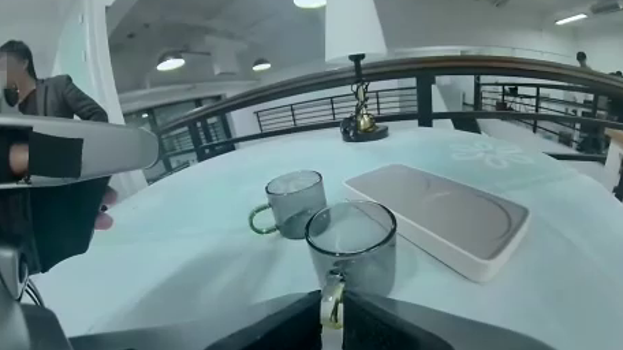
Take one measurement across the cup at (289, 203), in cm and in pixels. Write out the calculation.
True span: about 7.6 cm
Edge pixels: (269, 233), (313, 170)
Span in the image = sqrt((313 - 269)^2 + (233 - 170)^2) = 77 px
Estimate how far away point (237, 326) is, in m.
0.12
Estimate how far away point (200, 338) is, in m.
0.11
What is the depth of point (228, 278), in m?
0.16
